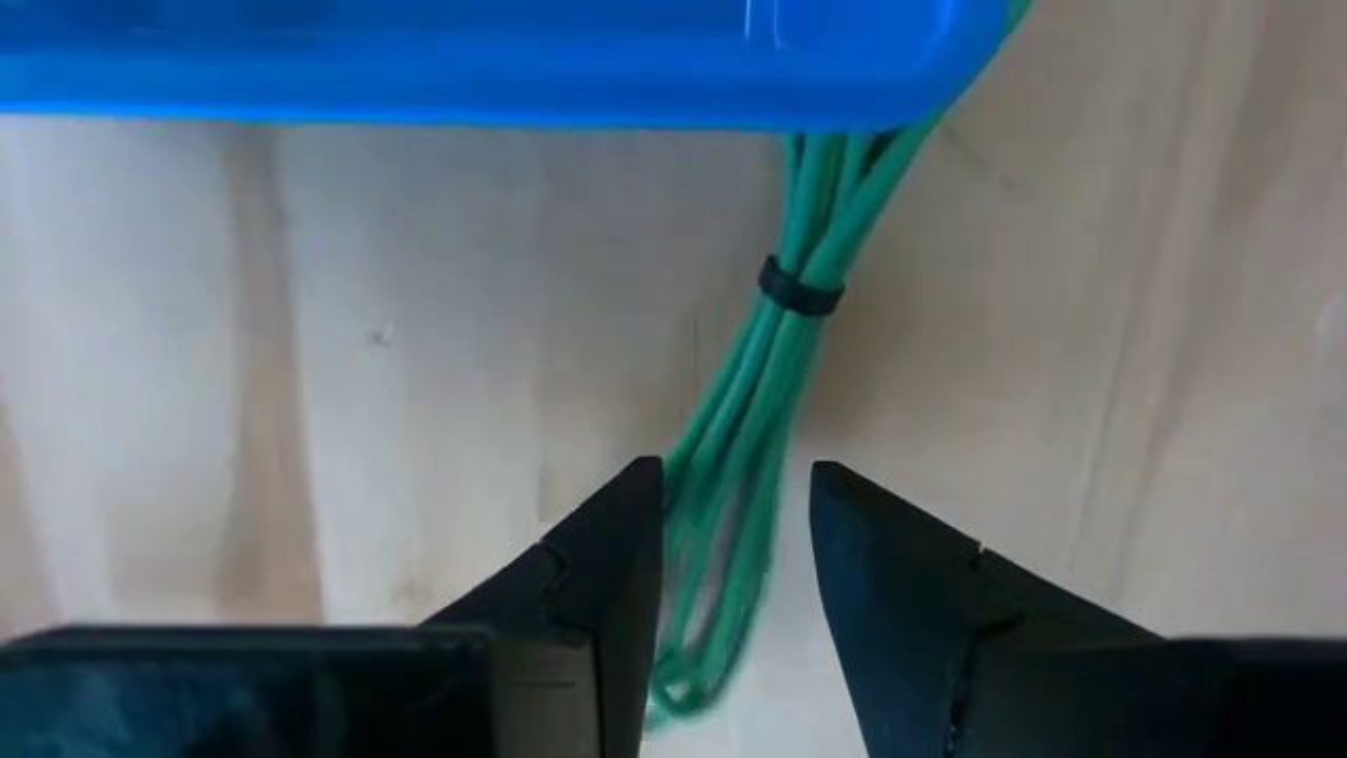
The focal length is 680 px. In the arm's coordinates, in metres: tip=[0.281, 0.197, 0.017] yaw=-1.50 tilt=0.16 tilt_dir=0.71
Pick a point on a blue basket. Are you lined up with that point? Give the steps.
Blue basket: pixel (746, 64)
Spot straight below the gripper: (741, 480)
Error right in the picture ≈ -0.001 m
Error up in the picture ≈ 0.055 m
Picture right, in the arm's axes = (cos(yaw), sin(yaw)) = (cos(-1.50), sin(-1.50)) = (0.071, -0.997)
Picture up, in the arm's axes = (-sin(yaw), cos(yaw)) = (0.997, 0.071)
Move = error right · picture right + error up · picture up = -0.001 · (0.071, -0.997) + 0.055 · (0.997, 0.071) = (0.055, 0.005) m
New position = tip + move = (0.281, 0.197) + (0.055, 0.005) = (0.336, 0.202) m
Distance to move = √(0.055² + 0.005²) = 0.055 m
Lined up (within 0.02 m)? 0.055 ≥ 0.02, so no
